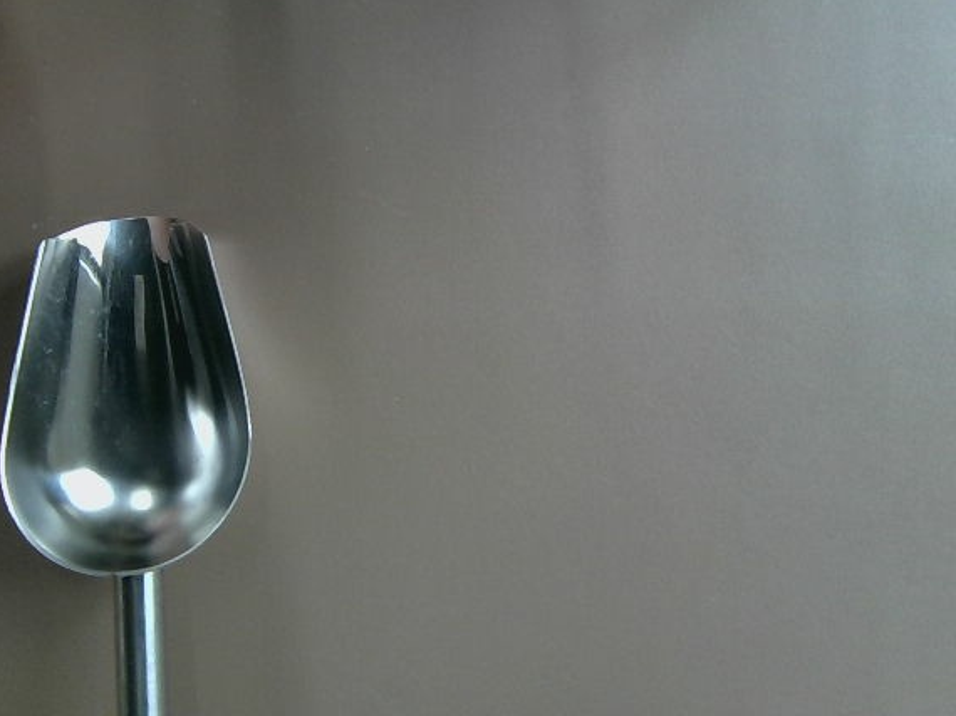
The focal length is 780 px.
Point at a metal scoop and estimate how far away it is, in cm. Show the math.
Position in the image: (126, 430)
Edges: (2, 445), (241, 481)
Apparent size = sqrt((241 - 2)**2 + (481 - 445)**2) = 242 px
Real size ~ 9.6 cm
Depth = focal length * real size / apparent size = 780 * 9.6 / 242 = 30.9 cm
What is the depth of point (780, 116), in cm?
37.2
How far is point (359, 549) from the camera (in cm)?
35.6
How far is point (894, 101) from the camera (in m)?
0.376
